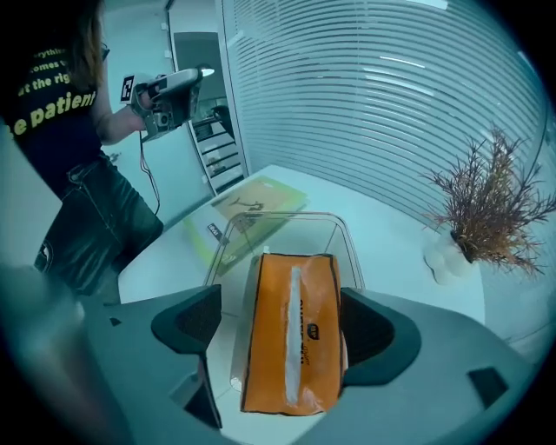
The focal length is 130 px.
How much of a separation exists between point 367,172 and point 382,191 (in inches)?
3.31

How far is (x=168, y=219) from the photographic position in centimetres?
115.0

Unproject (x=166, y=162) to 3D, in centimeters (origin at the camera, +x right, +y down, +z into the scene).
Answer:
(-98.9, -51.5, 89.2)

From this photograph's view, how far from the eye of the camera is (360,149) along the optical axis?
34.7 cm

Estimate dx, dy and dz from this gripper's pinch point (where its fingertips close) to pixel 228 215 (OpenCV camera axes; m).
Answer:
(-0.104, -0.067, 0.170)

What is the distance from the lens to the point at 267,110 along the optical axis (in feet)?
1.478

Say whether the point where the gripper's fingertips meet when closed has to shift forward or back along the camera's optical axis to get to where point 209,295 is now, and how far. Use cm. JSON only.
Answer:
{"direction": "back", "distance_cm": 4.2}

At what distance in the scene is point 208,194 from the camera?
1.369 metres

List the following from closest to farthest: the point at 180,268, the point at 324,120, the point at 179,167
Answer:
the point at 180,268
the point at 324,120
the point at 179,167

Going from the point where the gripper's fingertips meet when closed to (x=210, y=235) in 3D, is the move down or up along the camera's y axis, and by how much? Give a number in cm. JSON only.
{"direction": "up", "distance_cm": 2.5}

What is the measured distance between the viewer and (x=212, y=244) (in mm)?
234

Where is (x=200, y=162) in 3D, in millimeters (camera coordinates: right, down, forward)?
(-780, -582, 1133)

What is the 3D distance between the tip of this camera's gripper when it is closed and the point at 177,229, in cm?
30.2

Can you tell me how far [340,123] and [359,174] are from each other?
0.178 meters

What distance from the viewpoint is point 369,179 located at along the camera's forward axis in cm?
38.0

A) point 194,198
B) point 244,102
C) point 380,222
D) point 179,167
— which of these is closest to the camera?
point 380,222

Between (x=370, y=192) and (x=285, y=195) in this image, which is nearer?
(x=285, y=195)

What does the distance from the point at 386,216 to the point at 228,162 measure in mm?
2203

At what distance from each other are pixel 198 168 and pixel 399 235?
5.015 feet

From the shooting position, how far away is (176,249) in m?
0.247

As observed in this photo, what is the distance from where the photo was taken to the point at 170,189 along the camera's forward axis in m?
1.034

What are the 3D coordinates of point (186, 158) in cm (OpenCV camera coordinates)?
(-86.0, -58.6, 100.9)

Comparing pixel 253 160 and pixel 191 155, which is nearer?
pixel 253 160

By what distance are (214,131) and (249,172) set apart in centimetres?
148.3

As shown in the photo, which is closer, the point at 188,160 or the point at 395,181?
the point at 395,181

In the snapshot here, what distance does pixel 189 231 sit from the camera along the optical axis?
0.880 feet

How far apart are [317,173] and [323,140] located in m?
0.130
